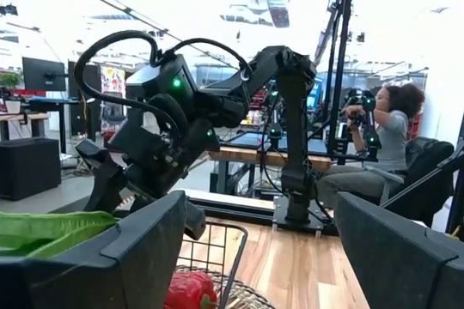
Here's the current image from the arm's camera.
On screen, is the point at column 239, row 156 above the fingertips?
Yes.
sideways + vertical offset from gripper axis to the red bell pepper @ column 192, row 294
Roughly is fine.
The gripper should go 7 centimetres to the left and 23 centimetres down.
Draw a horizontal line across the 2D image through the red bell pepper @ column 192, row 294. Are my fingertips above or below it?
In the 2D image, the fingertips are above the red bell pepper @ column 192, row 294.
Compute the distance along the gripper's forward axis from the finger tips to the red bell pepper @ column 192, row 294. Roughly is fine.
Roughly 17 centimetres.
